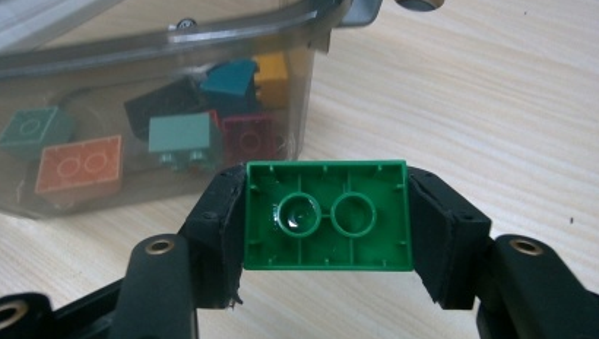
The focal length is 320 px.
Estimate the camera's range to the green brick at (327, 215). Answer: 88 mm
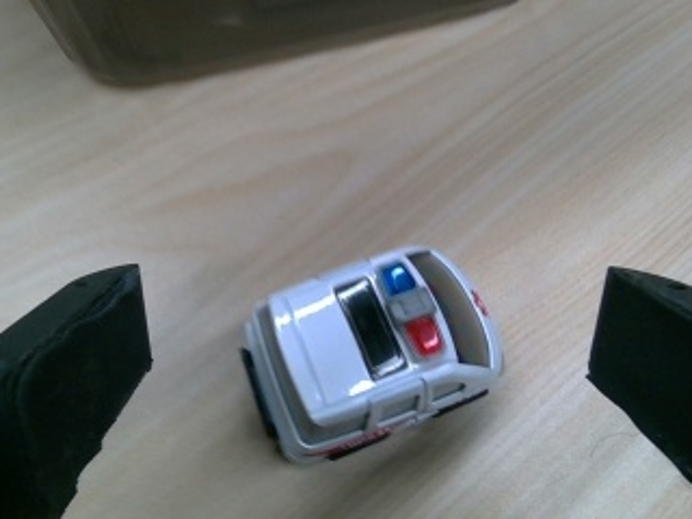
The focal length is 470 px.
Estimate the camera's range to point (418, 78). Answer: 182 mm
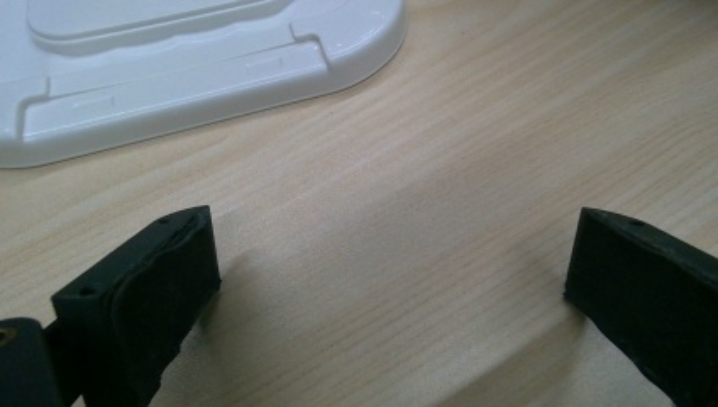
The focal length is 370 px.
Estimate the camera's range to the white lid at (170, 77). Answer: 120 mm
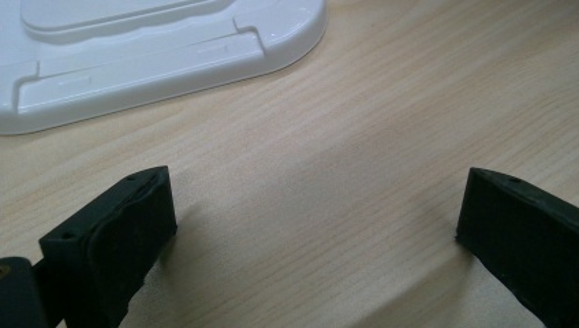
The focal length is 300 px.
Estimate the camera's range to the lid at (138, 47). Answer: 125 mm
